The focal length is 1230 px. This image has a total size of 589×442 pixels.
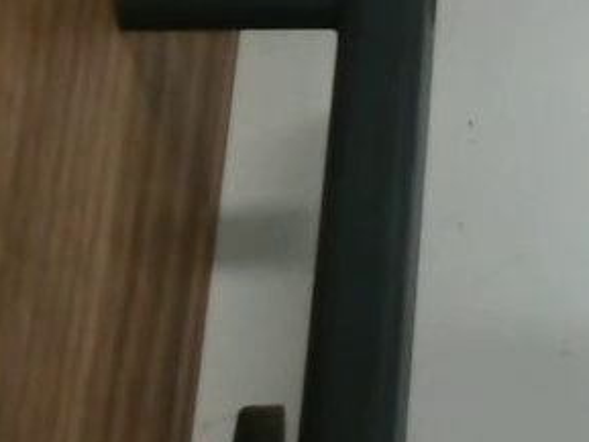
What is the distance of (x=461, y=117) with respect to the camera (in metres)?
0.276

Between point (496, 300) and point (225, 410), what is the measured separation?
2.53 inches

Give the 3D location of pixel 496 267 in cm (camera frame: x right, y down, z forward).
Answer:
(4.3, 1.0, 26.2)

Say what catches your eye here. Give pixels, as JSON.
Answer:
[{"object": "handle", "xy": [373, 245]}]

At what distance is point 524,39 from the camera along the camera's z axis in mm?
277

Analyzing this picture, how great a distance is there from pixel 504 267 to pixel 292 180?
55 millimetres

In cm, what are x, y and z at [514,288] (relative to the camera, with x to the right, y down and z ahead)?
(4.7, 1.4, 26.0)

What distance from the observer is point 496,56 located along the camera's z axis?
0.911ft

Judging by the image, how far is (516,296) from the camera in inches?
10.19

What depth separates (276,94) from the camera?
29.3 centimetres

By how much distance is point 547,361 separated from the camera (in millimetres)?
253

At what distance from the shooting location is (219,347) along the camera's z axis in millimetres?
278

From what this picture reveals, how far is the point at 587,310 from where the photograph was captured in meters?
0.254
